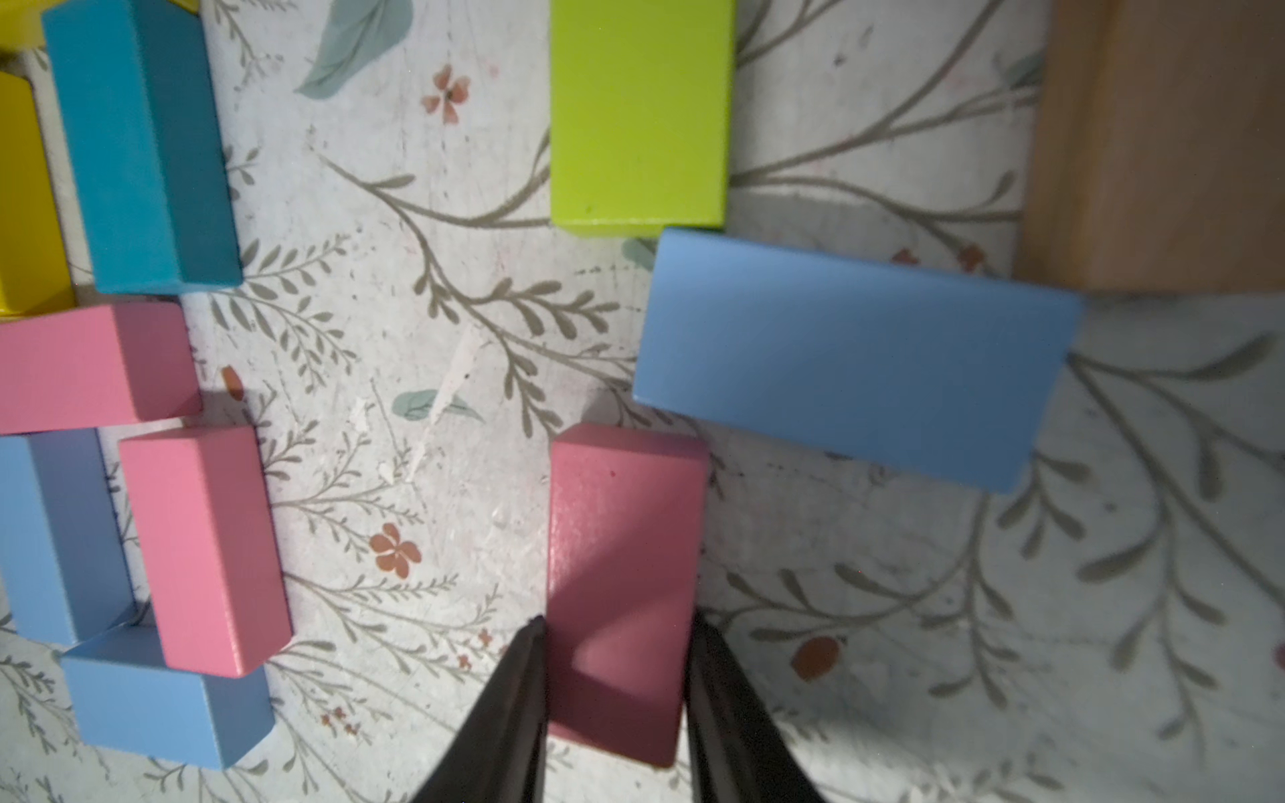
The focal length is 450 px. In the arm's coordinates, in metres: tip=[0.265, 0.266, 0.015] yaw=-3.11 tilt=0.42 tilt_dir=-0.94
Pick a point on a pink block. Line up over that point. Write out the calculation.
Pink block: pixel (626, 483)
Where the gripper would land: (627, 650)
Gap right in the image ≈ 0.002 m
Gap up in the image ≈ 0.037 m
Image right, in the arm's axes = (cos(yaw), sin(yaw)) = (cos(-3.11), sin(-3.11)) = (-1.000, -0.032)
Image up, in the arm's axes = (-sin(yaw), cos(yaw)) = (0.032, -1.000)
Move = gap right · image right + gap up · image up = 0.002 · (-1.000, -0.032) + 0.037 · (0.032, -1.000) = (-0.001, -0.037) m
New position = tip + move = (0.265, 0.266) + (-0.001, -0.037) = (0.264, 0.229) m
Distance to move = √((-0.001)² + (-0.037)²) = 0.037 m
Lined up before the move (within 0.02 m)? 0.037 ≥ 0.02, so no
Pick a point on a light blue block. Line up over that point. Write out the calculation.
Light blue block: pixel (149, 709)
Where the gripper would land: (627, 650)
Gap right in the image ≈ -0.139 m
Gap up in the image ≈ -0.039 m
Image right, in the arm's axes = (cos(yaw), sin(yaw)) = (cos(-3.11), sin(-3.11)) = (-1.000, -0.032)
Image up, in the arm's axes = (-sin(yaw), cos(yaw)) = (0.032, -1.000)
Move = gap right · image right + gap up · image up = -0.139 · (-1.000, -0.032) + (-0.039) · (0.032, -1.000) = (0.138, 0.043) m
New position = tip + move = (0.265, 0.266) + (0.138, 0.043) = (0.403, 0.309) m
Distance to move = √(0.138² + 0.043²) = 0.145 m
Lined up before the move (within 0.02 m)? 0.145 ≥ 0.02, so no
